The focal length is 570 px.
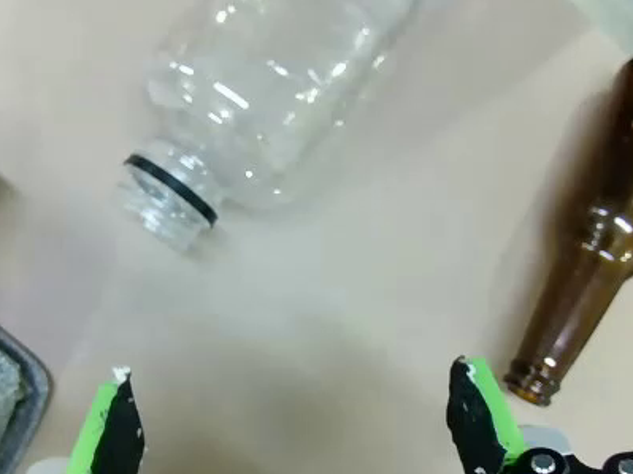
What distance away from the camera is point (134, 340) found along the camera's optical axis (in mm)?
240

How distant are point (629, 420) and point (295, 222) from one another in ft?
0.719

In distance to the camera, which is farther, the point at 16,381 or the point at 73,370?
the point at 73,370

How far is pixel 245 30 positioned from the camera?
26.6 centimetres

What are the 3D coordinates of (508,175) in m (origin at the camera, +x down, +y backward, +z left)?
(-0.032, -0.286, -0.099)

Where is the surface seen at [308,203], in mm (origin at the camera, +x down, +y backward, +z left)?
(-15, -262, 3)

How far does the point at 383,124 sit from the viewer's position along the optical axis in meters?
0.275

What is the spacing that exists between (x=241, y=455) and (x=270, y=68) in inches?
7.04

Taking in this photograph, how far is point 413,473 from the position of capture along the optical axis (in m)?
0.257

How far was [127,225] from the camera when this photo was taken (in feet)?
0.806

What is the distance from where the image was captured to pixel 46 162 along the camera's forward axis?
0.241m

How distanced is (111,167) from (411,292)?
0.488 ft

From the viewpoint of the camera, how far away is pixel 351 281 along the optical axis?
0.860 ft

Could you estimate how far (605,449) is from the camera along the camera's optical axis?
0.280 meters

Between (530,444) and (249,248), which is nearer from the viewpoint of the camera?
(530,444)

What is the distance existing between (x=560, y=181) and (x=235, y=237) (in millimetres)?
174

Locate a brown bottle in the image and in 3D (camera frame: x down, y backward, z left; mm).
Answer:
(603, 230), at (-3, -245, -132)

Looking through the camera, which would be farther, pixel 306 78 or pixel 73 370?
pixel 306 78
